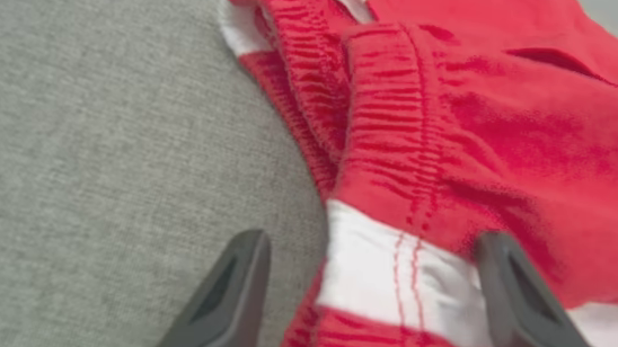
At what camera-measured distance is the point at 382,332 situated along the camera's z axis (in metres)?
0.09

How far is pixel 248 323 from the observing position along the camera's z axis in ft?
0.29

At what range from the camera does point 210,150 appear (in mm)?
148

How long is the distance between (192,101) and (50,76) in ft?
0.11

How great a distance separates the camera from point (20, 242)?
4.69 inches

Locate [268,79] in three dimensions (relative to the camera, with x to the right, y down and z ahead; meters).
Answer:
(-0.011, -0.027, 0.165)

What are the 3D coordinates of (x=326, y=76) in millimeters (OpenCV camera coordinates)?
(5, -26, 151)

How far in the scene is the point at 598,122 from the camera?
0.12 meters

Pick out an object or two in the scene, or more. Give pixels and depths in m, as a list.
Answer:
- garment (393,295): 0.096 m

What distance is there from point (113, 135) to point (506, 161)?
0.305 feet

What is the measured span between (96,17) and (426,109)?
0.10m

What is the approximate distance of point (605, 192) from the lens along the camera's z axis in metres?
0.13

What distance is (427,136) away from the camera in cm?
11.1

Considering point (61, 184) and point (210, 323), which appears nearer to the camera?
point (210, 323)

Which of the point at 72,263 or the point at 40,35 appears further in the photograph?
the point at 40,35

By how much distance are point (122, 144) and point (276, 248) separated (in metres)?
0.04

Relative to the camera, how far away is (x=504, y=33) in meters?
0.18

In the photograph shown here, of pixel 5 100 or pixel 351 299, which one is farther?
pixel 5 100
